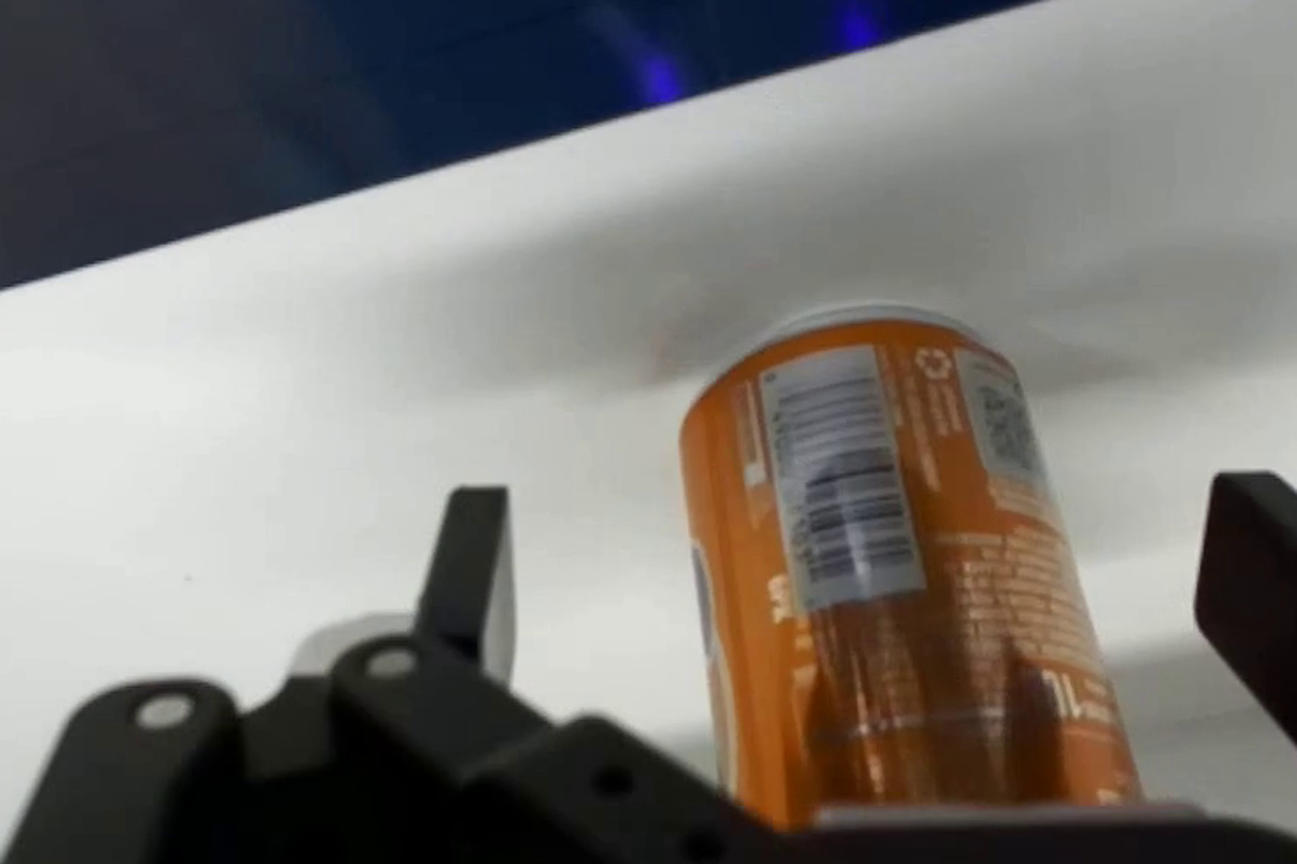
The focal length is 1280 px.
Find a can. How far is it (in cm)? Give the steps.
Position in the image: (912, 576)
Edge pixels: (698, 596), (1069, 549)
Size in pixels = sqrt((1069 - 698)^2 + (596 - 549)^2) = 374 px
True size ≈ 5.4 cm
Depth = focal length * true size / size in pixels = 1280 * 5.4 / 374 = 18.5 cm
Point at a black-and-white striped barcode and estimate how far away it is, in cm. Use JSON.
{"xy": [840, 477], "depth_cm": 18.3}
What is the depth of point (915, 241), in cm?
18.6
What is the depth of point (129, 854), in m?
0.089
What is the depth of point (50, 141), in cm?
19.2
